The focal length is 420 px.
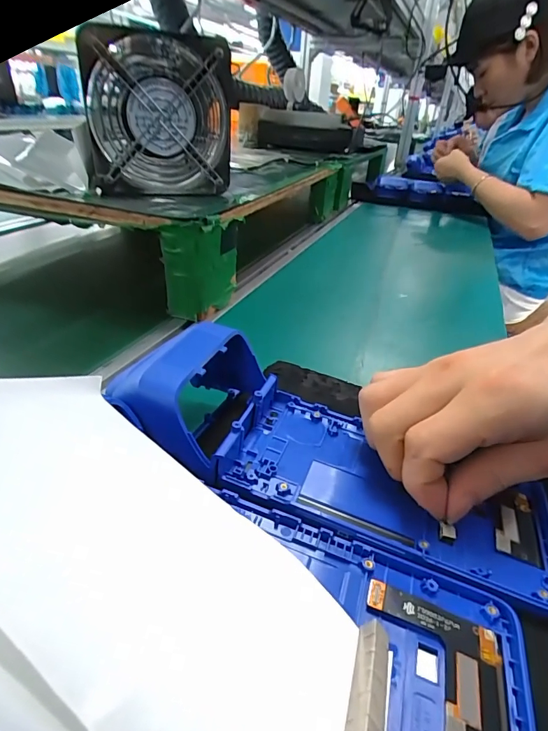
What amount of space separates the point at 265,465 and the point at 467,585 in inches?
4.10

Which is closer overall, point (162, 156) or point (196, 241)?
point (196, 241)

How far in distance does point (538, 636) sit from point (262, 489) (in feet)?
0.426

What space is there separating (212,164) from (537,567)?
0.473 m

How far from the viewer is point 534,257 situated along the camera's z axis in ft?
3.460

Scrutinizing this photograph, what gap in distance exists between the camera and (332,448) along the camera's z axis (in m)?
0.239

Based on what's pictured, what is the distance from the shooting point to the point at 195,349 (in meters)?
0.226

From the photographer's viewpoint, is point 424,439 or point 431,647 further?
point 424,439

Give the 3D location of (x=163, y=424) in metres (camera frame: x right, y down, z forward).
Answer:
(-0.053, 0.028, 0.200)

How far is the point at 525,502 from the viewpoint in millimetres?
222

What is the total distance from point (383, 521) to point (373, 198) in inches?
43.32

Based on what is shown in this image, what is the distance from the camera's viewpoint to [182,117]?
0.444 meters

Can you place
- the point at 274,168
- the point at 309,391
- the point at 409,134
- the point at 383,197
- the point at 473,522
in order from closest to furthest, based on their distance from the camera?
the point at 473,522 → the point at 309,391 → the point at 274,168 → the point at 383,197 → the point at 409,134

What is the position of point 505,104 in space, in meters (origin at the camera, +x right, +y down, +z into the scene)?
(0.528, -0.594, 0.954)

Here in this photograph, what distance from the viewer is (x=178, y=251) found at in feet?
1.329

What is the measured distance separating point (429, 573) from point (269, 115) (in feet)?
3.861

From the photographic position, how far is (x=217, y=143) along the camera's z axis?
1.526 feet

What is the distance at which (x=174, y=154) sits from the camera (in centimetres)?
46.4

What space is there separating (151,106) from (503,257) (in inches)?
37.43

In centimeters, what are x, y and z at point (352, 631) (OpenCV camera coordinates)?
(2.1, 7.0, 11.1)

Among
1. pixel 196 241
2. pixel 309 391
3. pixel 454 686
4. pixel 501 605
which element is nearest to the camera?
pixel 454 686

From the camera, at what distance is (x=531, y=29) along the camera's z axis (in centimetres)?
85.2

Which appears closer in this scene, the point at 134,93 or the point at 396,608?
the point at 396,608
